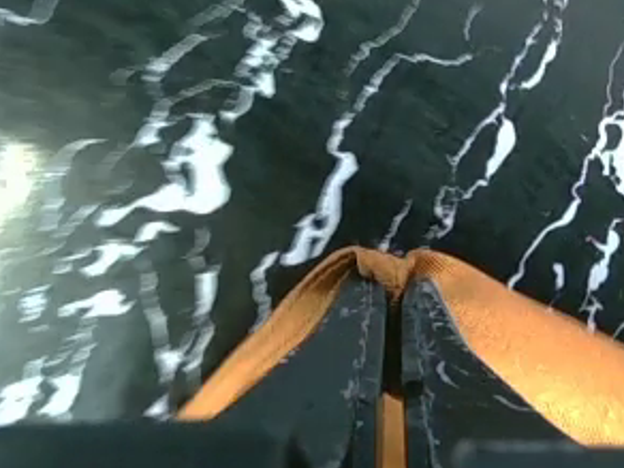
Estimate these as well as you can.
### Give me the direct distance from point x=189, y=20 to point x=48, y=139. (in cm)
7.2 cm

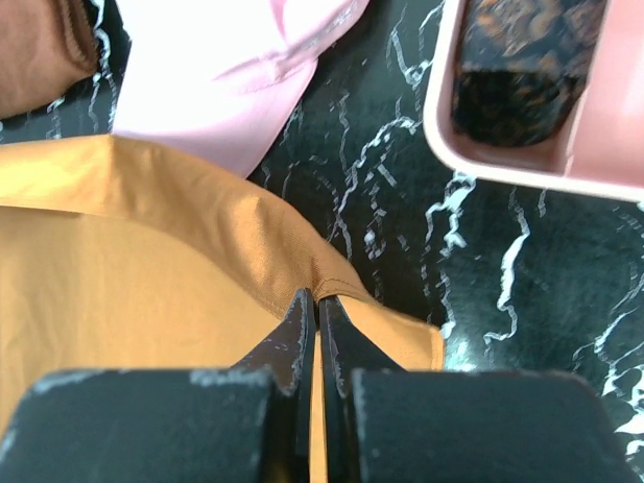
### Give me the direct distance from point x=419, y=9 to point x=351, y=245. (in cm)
16.3 cm

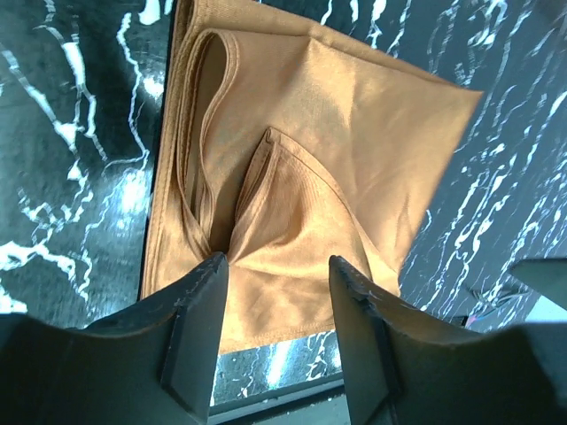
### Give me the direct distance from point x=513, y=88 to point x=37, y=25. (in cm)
37.4 cm

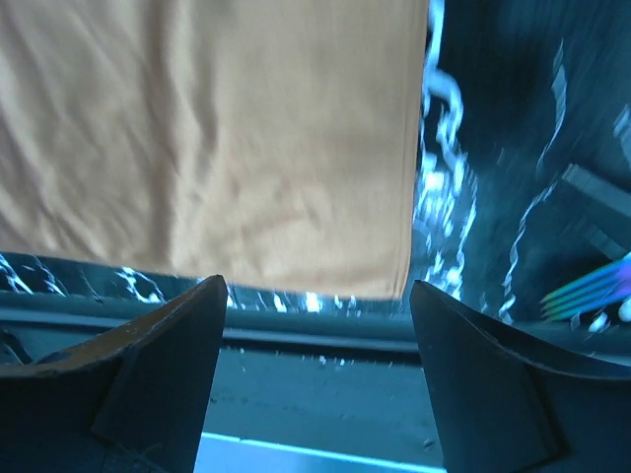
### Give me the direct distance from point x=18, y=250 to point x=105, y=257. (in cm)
8.0 cm

